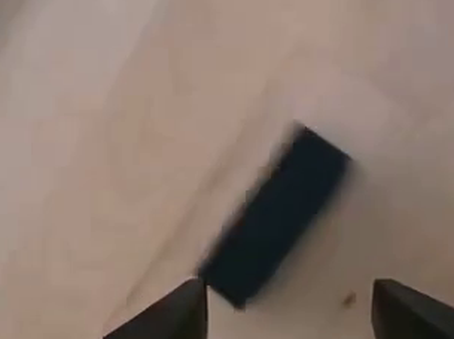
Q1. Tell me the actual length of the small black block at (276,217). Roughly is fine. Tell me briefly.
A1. Roughly 58 mm.

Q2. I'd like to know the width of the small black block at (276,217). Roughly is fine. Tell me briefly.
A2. Looks like 20 mm.

